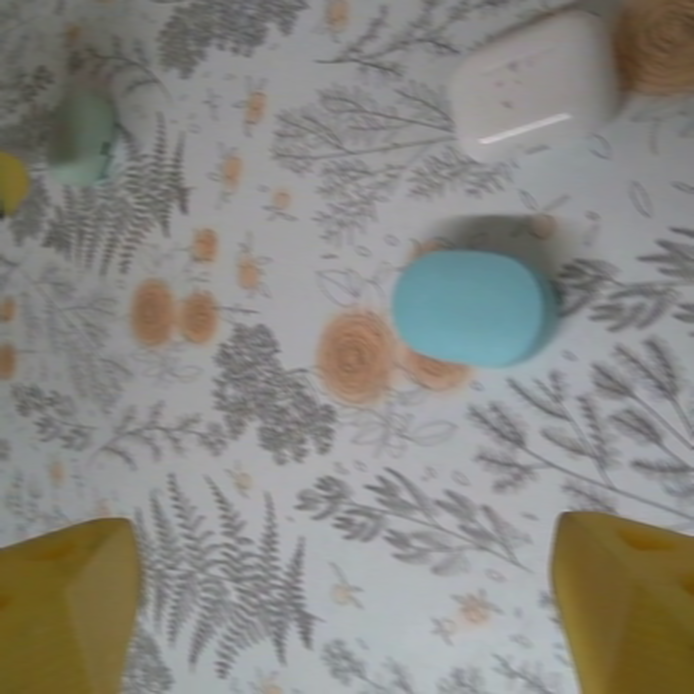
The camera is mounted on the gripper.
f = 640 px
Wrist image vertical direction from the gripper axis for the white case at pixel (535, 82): up
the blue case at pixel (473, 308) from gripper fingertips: 6 in
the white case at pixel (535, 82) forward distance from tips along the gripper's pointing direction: 6 in
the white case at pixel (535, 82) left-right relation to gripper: right
